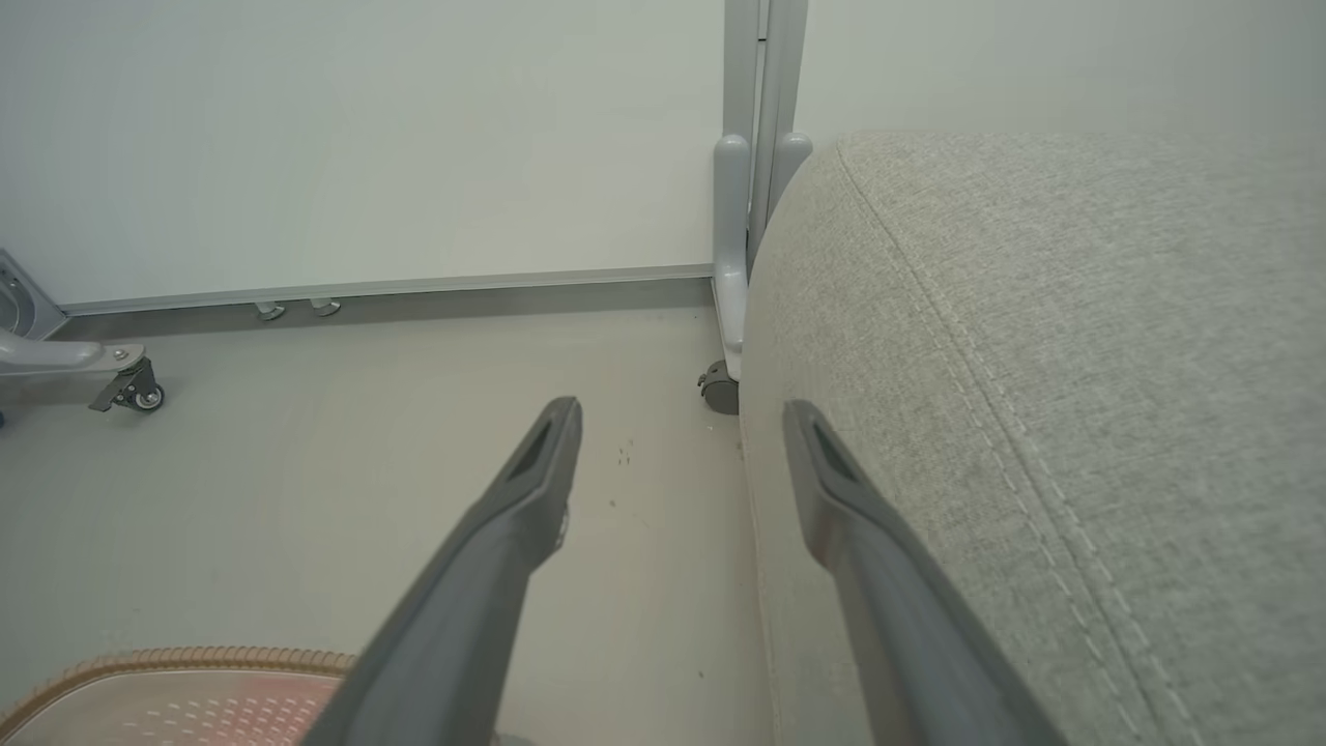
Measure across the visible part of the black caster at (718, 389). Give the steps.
Physical span ≈ 5.6 cm
Endpoints: (718, 362), (718, 412)
Span in the image = 412 − 362 = 50 px
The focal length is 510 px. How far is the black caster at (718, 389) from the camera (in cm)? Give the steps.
Depth = focal length × physical span / span in the image = 510 × 5.6 / 50 = 57.1 cm
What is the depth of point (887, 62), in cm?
49.6
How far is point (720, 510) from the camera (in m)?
0.48
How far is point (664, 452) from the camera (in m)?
0.53
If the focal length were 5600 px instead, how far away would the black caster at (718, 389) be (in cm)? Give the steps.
Depth = focal length × physical span / span in the image = 5600 × 5.6 / 50 = 627.2 cm
